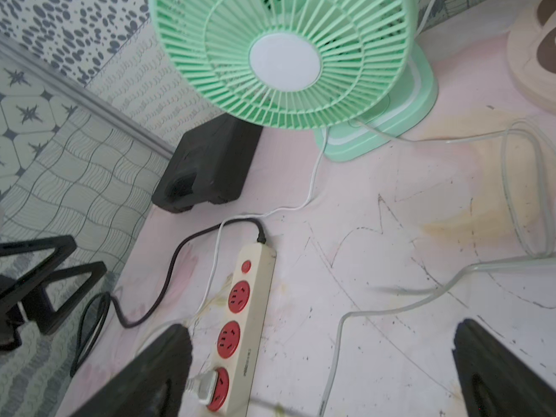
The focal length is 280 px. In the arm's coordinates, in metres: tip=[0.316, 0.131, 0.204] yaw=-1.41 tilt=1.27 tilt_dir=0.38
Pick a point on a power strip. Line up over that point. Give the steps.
Power strip: pixel (236, 345)
Going straight down, the gripper lands at: (466, 402)
Gap right in the picture ≈ -0.231 m
Gap up in the picture ≈ 0.058 m
Picture right, in the arm's axes = (cos(yaw), sin(yaw)) = (cos(-1.41), sin(-1.41)) = (0.160, -0.987)
Picture up, in the arm's axes = (-sin(yaw), cos(yaw)) = (0.987, 0.160)
Move = gap right × picture right + gap up × picture up = -0.231 × (0.160, -0.987) + 0.058 × (0.987, 0.160) = (0.020, 0.237) m
Goal = tip + move = (0.316, 0.131) + (0.020, 0.237) = (0.336, 0.368) m
Length of the move = √(0.020² + 0.237²) = 0.238 m
Lined up before moving (within 0.02 m)? 0.238 ≥ 0.02, so no
